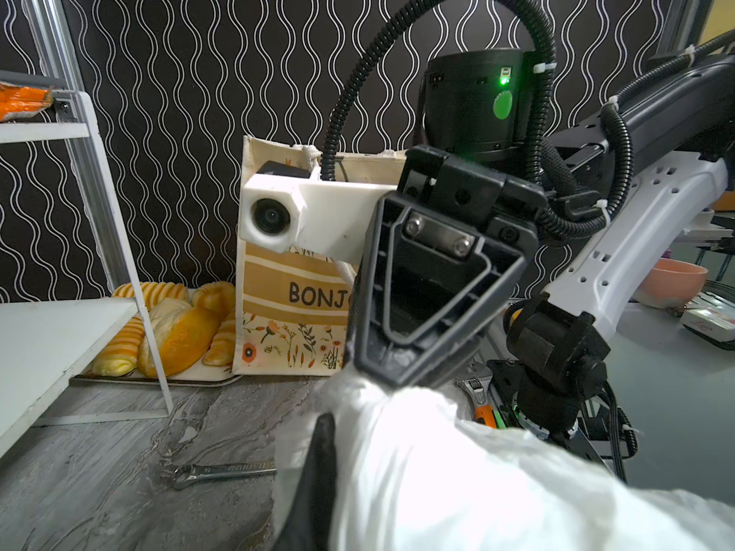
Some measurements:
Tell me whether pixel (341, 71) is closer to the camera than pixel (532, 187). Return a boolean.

False

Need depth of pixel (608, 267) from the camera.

0.341 m

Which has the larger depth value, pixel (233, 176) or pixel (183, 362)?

Pixel (233, 176)

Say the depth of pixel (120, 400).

0.410 m

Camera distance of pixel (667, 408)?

0.454 m

